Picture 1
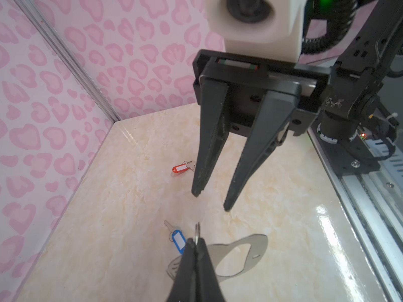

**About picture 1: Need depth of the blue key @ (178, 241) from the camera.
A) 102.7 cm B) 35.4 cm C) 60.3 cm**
B)

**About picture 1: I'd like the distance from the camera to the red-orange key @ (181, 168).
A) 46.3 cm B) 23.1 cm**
A)

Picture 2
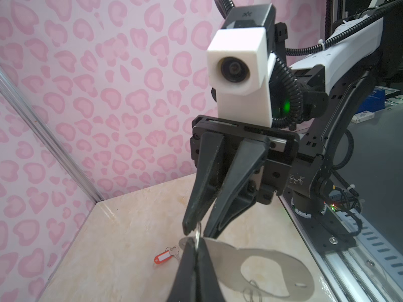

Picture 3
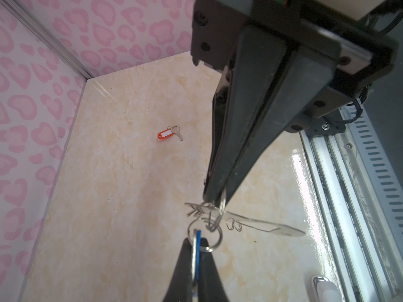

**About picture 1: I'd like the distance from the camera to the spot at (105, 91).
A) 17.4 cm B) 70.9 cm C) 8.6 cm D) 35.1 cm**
B)

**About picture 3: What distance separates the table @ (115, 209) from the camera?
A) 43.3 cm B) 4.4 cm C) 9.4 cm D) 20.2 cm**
A)

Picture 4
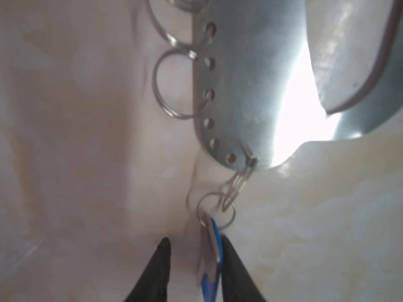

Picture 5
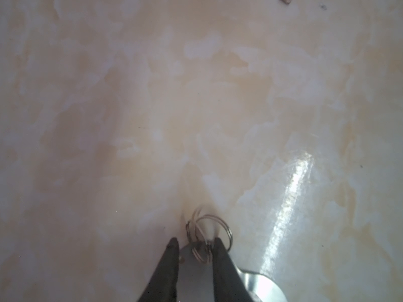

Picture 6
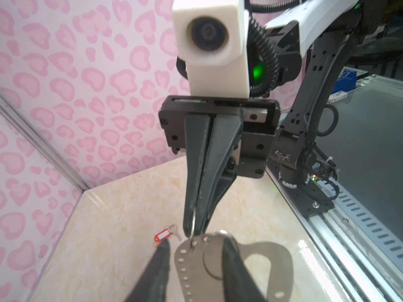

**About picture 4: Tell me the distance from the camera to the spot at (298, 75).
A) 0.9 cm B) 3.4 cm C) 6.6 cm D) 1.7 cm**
C)

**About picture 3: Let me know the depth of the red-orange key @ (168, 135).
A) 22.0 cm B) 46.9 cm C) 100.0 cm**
B)

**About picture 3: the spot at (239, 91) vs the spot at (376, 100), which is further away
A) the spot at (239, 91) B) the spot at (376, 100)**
B)

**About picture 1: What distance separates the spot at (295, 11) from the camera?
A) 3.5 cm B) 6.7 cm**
B)

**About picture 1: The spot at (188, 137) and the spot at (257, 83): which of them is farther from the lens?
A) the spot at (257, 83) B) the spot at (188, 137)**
B)

